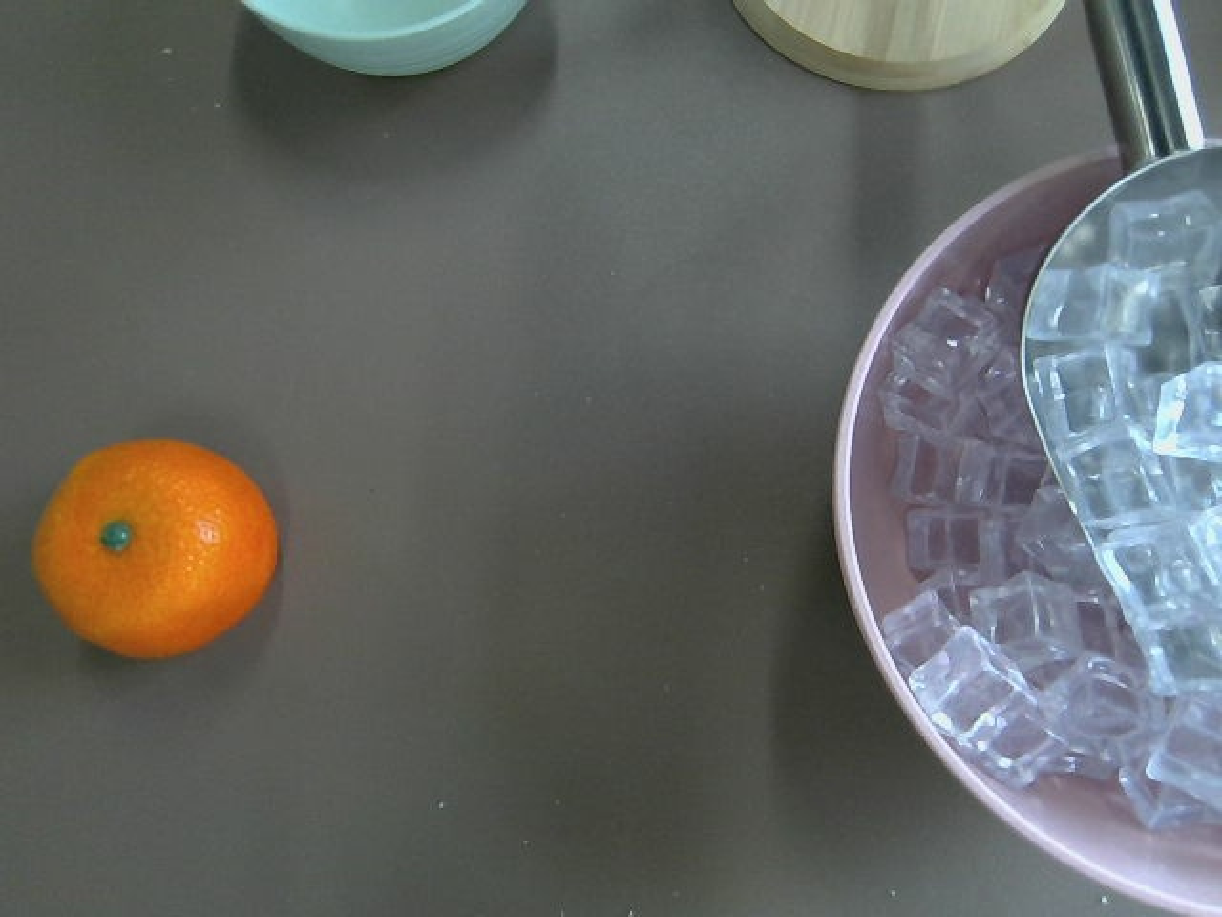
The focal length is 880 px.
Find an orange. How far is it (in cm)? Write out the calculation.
Position in the image: (155, 539)
Edges: (107, 645), (205, 449)
Span in pixels = √((205 - 107)² + (645 - 449)²) = 219 px
True span ≈ 7.0 cm
Depth = focal length · true span / span in pixels = 880 · 7.0 / 219 = 28.1 cm
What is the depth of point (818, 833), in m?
0.302
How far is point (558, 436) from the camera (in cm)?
33.5
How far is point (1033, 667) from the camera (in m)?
0.258
